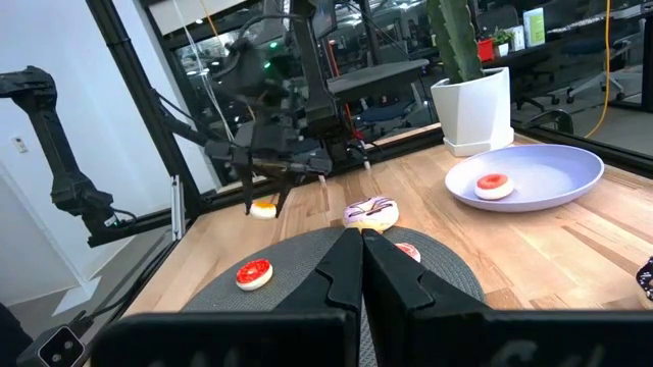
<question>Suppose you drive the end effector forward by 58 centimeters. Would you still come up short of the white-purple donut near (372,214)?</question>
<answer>No.</answer>
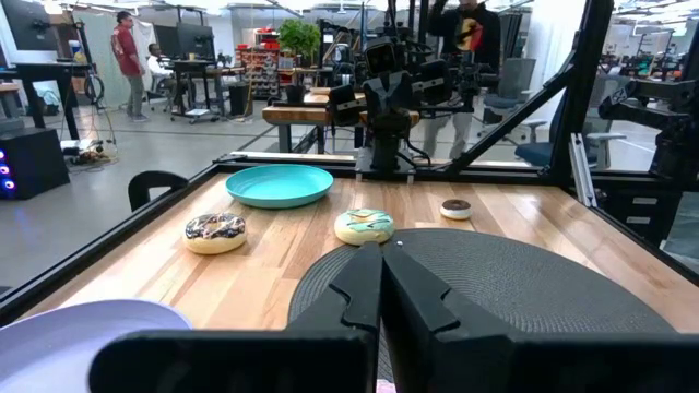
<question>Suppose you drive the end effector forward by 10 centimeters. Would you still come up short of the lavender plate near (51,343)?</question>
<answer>Yes.</answer>
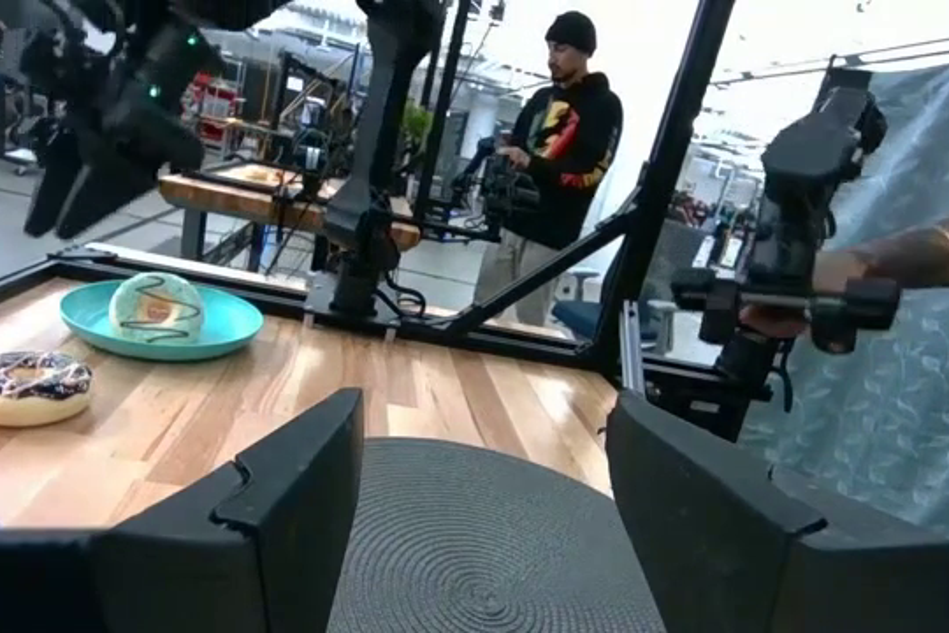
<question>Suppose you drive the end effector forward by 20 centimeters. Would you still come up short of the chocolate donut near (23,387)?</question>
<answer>Yes.</answer>
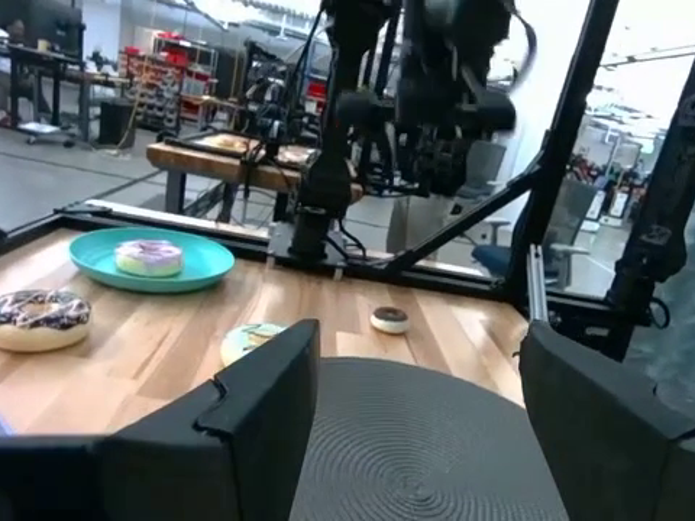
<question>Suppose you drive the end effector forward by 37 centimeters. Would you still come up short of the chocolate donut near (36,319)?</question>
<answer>No.</answer>
